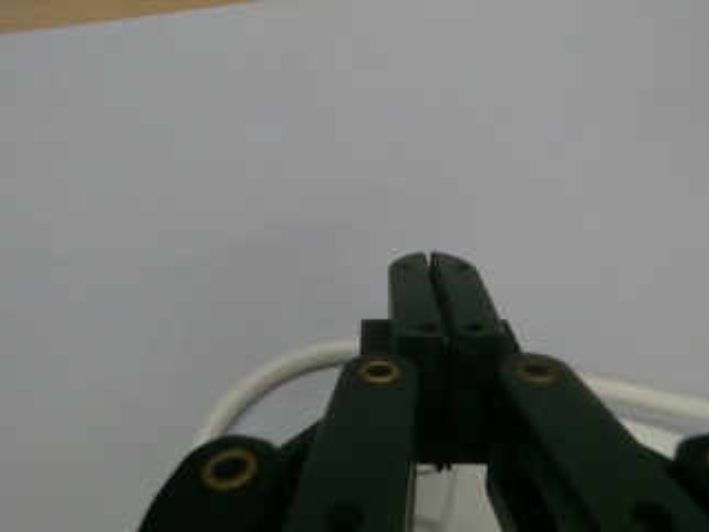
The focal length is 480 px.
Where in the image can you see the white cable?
(275, 373)

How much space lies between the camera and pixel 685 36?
11.97 inches

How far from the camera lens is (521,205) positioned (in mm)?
213

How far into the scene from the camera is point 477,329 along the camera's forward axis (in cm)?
8.0

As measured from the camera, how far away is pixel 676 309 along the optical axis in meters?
0.180

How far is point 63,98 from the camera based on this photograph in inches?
10.02

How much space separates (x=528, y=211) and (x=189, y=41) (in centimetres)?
22.1

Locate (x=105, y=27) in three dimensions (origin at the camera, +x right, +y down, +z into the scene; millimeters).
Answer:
(-150, -144, 297)

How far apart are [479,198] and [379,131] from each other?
63mm

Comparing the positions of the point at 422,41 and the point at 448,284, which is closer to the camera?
the point at 448,284

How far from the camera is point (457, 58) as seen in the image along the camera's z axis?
283 millimetres

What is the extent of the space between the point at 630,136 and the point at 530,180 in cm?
7.0

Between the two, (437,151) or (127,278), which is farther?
(437,151)

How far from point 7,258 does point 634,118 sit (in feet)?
0.992

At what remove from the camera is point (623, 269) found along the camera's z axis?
0.192 metres

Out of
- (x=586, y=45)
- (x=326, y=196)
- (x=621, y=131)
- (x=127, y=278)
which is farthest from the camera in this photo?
(x=586, y=45)

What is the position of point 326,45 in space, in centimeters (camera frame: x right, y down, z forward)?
(-1.6, -13.2, 28.9)

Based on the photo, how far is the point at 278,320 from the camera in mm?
177
